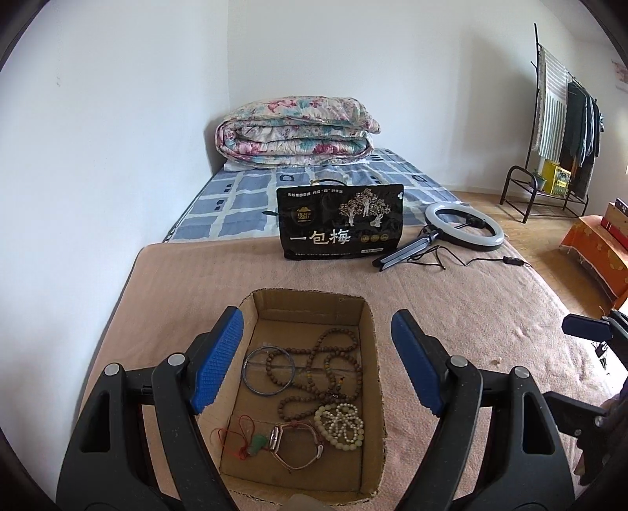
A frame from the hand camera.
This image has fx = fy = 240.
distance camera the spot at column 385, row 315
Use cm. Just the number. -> 36.2
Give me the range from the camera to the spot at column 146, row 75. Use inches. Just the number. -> 15.2
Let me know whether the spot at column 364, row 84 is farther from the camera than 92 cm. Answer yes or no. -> yes
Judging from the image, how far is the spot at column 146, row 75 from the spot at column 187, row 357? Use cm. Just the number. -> 69.5
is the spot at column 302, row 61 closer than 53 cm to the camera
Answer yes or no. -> no
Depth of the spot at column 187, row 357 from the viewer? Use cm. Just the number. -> 7.2
